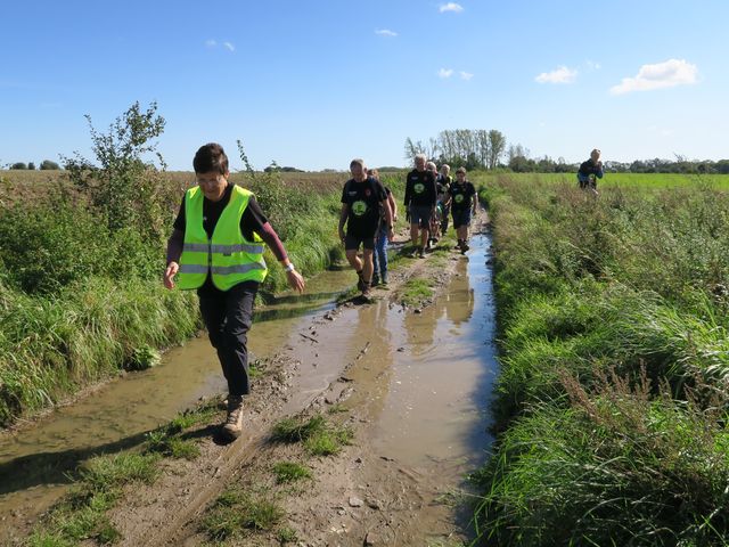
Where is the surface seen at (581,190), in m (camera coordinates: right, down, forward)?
(4.39, -1.67, 10.26)

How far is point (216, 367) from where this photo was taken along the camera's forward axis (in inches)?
224

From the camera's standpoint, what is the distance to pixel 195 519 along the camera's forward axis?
10.0 feet

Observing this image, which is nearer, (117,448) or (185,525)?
(185,525)

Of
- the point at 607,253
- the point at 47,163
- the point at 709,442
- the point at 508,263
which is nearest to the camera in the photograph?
the point at 709,442

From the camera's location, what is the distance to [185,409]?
15.2 ft

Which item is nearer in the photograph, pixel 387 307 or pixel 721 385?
pixel 721 385

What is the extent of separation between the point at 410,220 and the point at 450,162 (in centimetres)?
4930

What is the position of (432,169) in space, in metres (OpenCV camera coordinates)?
(1.58, -2.43, 11.80)

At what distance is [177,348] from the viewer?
6344 millimetres

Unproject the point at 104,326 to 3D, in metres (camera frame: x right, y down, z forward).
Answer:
(-2.82, 0.57, 5.49)

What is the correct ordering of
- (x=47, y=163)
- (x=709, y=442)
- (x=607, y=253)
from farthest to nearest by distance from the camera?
(x=47, y=163) → (x=607, y=253) → (x=709, y=442)

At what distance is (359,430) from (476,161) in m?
75.4

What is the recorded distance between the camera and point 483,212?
87.1 feet

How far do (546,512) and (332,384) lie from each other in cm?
291

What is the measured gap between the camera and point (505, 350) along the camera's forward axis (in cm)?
571

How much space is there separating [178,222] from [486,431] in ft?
10.1

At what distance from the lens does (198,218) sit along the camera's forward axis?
13.3 feet

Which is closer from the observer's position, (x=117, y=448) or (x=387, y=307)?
(x=117, y=448)

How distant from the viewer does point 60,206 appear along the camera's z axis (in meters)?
6.69

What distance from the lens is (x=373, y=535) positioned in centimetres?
296

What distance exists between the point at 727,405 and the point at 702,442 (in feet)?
1.46

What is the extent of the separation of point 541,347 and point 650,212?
4632 mm
